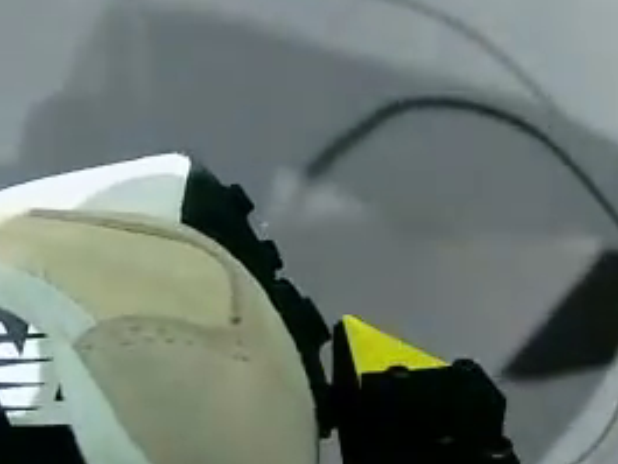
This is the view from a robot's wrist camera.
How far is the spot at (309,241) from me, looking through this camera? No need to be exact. 11 in.
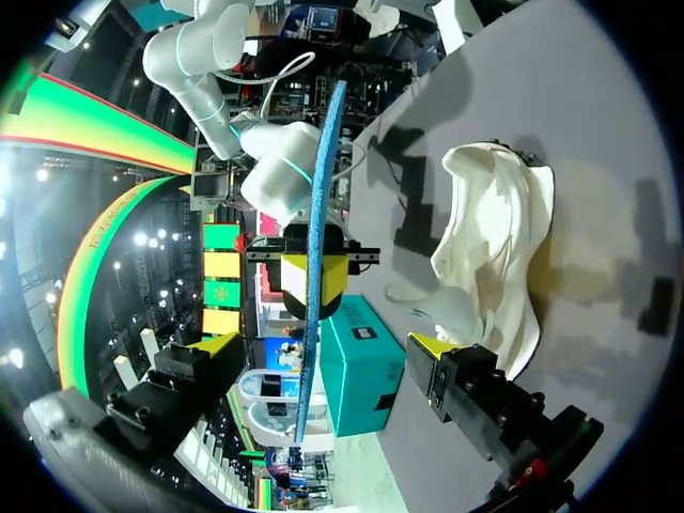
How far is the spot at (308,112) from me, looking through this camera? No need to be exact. 82 in.
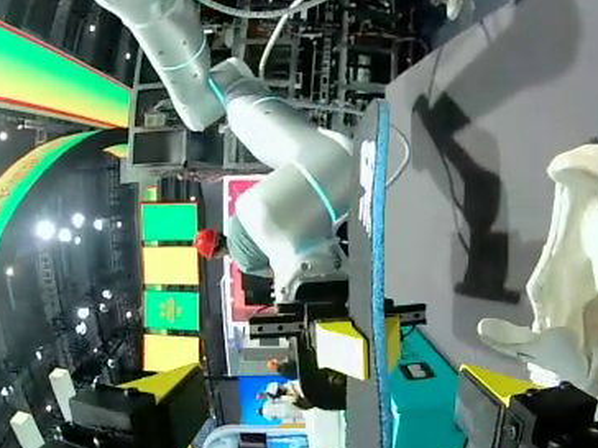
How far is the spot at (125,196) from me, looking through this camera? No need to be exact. 272 in.
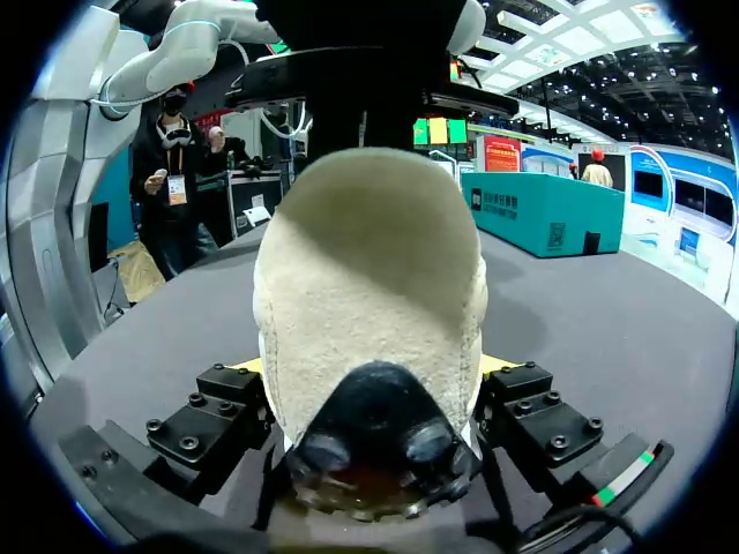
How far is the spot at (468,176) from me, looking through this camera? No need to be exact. 23 in.
